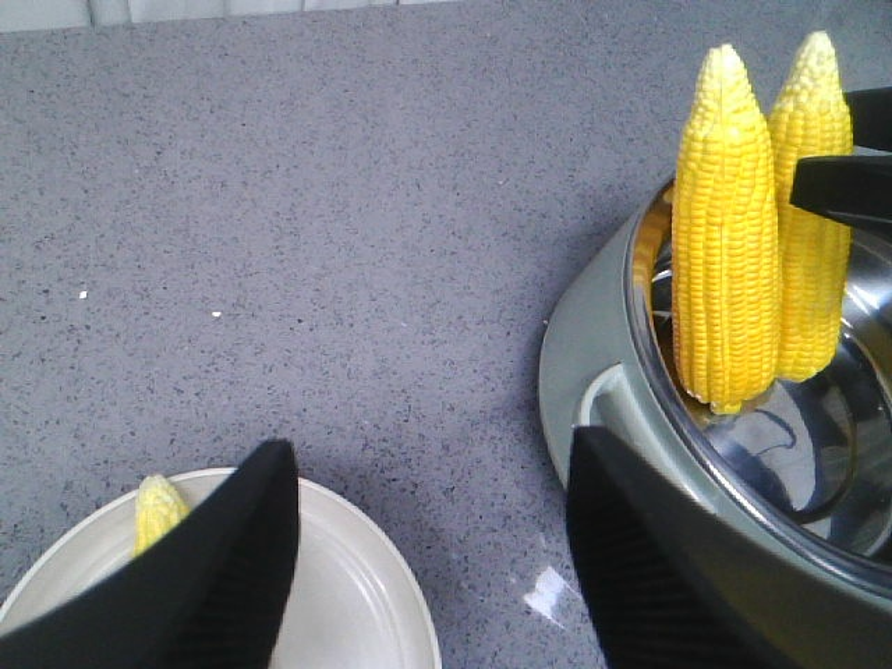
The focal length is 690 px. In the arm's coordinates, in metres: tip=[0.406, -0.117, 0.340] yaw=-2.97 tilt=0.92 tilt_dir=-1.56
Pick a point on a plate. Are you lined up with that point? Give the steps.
Plate: at (357, 613)
Spot straight below the gripper: (313, 623)
Offset right in the picture ≈ 0.021 m
Offset up in the picture ≈ 0.003 m
Picture right, in the arm's axes = (cos(yaw), sin(yaw)) = (cos(-2.97), sin(-2.97)) = (-0.985, -0.171)
Picture up, in the arm's axes = (-sin(yaw), cos(yaw)) = (0.171, -0.985)
Move = offset right * picture right + offset up * picture up = 0.021 * (-0.985, -0.171) + 0.003 * (0.171, -0.985) = (-0.020, -0.007) m
Target = tip + move = (0.406, -0.117) + (-0.020, -0.007) = (0.386, -0.124) m
Distance to move = sqrt((-0.020)^2 + (-0.007)^2) = 0.021 m
Lined up (within 0.02 m)? 0.021 >= 0.02, so no
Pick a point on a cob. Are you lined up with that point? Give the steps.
Cob: at (726, 291)
Spot straight below the gripper: (313, 623)
Offset right in the picture ≈ 0.175 m
Offset up in the picture ≈ 0.137 m
Picture right, in the arm's axes = (cos(yaw), sin(yaw)) = (cos(-2.97), sin(-2.97)) = (-0.985, -0.171)
Picture up, in the arm's axes = (-sin(yaw), cos(yaw)) = (0.171, -0.985)
Move = offset right * picture right + offset up * picture up = 0.175 * (-0.985, -0.171) + 0.137 * (0.171, -0.985) = (-0.149, -0.165) m
Target = tip + move = (0.406, -0.117) + (-0.149, -0.165) = (0.257, -0.282) m
Distance to move = sqrt((-0.149)^2 + (-0.165)^2) = 0.222 m
Lined up (within 0.02 m)? 0.222 >= 0.02, so no
